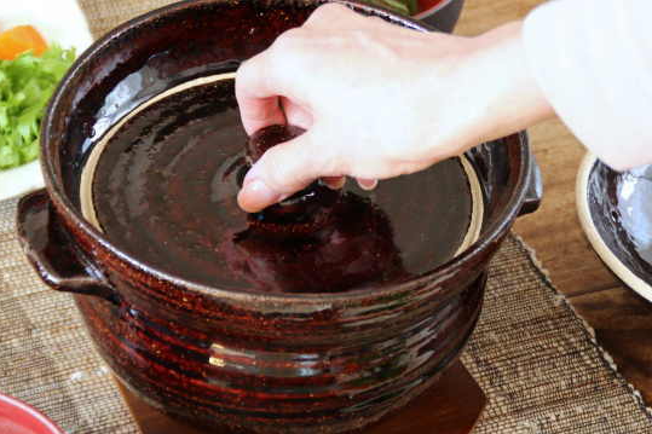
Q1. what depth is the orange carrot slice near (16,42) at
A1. The distance from the camera to the orange carrot slice near (16,42) is 71.5 cm.

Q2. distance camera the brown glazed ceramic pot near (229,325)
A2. The distance from the camera to the brown glazed ceramic pot near (229,325) is 45.1 cm.

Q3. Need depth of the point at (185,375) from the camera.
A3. From the viewpoint of this photo, the point at (185,375) is 47.9 cm away.

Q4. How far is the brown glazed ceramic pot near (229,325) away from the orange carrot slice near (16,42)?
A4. The distance from the brown glazed ceramic pot near (229,325) to the orange carrot slice near (16,42) is 32.1 cm.

